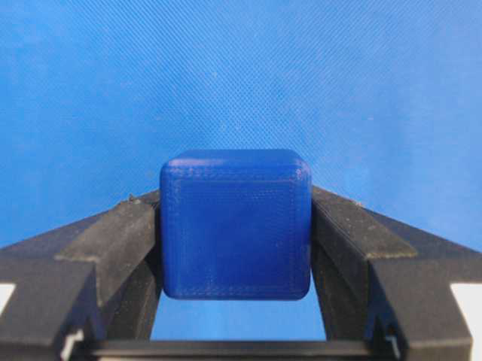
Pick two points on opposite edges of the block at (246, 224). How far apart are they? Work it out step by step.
Physical size ≈ 3.8 cm
Opposite edges: (161, 224), (309, 224)
Size in the image = 309 − 161 = 148 px
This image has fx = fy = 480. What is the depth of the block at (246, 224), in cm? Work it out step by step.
Distance from the camera = focal length × physical size / size in the image = 480 × 3.8 / 148 = 12.3 cm
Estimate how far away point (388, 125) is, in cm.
20.5
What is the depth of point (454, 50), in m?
0.20
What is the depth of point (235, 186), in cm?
12.0
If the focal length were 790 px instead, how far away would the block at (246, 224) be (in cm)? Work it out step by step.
Distance from the camera = focal length × physical size / size in the image = 790 × 3.8 / 148 = 20.3 cm
